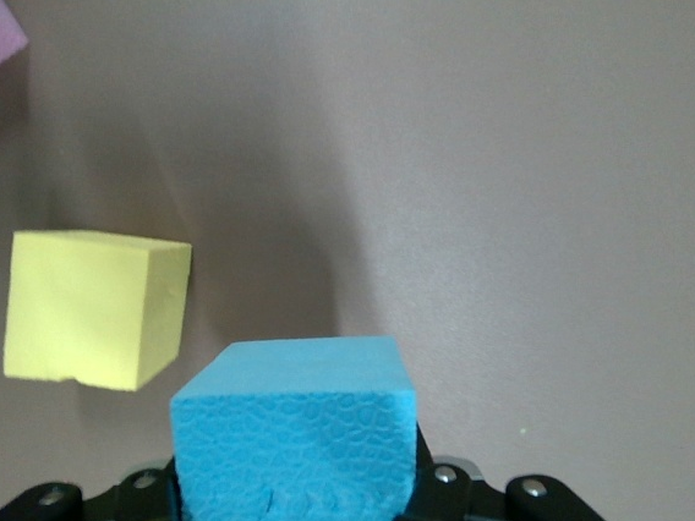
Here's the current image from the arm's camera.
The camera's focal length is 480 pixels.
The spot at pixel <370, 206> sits 25 centimetres from the camera.
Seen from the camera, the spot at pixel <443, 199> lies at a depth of 25 centimetres.
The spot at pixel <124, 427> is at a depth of 26 centimetres.
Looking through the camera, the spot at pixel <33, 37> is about 24 centimetres away.
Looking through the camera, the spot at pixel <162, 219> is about 25 centimetres away.
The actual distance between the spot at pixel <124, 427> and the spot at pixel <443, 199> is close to 22 centimetres.
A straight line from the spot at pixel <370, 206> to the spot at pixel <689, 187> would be 17 centimetres long.
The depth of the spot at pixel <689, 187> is 26 centimetres.
